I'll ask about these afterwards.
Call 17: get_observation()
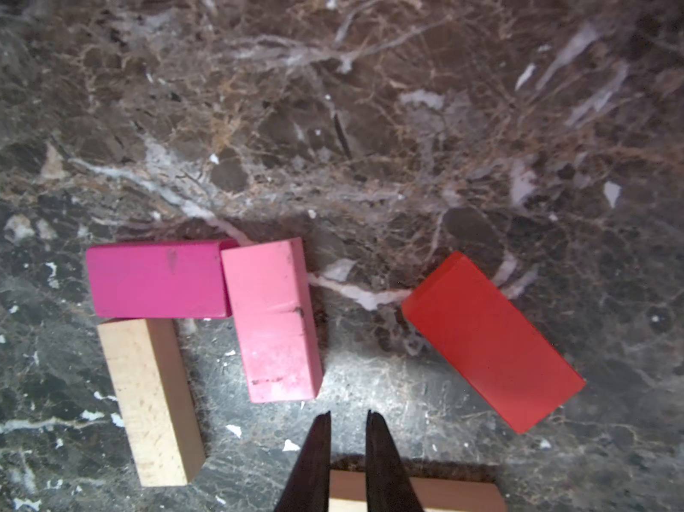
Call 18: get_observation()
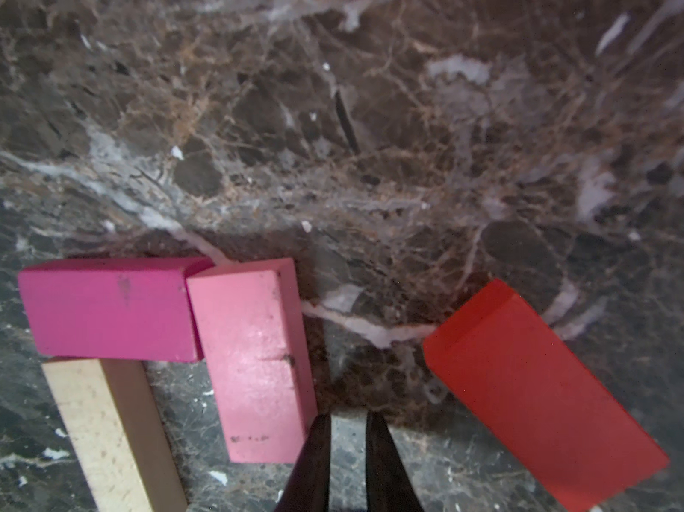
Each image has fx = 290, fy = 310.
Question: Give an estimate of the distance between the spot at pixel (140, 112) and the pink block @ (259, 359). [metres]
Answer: 0.080 meters

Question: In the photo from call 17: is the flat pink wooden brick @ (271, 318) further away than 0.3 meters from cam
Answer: no

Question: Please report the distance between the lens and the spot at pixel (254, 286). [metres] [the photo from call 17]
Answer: 0.111 meters

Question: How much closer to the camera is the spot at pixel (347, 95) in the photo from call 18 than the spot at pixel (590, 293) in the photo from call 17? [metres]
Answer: 0.026 meters

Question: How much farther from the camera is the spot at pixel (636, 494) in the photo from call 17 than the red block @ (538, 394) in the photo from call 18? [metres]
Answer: 0.040 meters

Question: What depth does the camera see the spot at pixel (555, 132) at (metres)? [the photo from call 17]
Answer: 0.103 meters

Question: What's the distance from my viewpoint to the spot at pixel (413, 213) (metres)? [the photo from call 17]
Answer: 0.113 meters

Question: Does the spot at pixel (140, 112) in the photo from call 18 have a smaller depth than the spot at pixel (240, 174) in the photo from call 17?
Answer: yes

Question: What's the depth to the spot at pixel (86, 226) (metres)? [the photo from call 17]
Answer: 0.135 meters

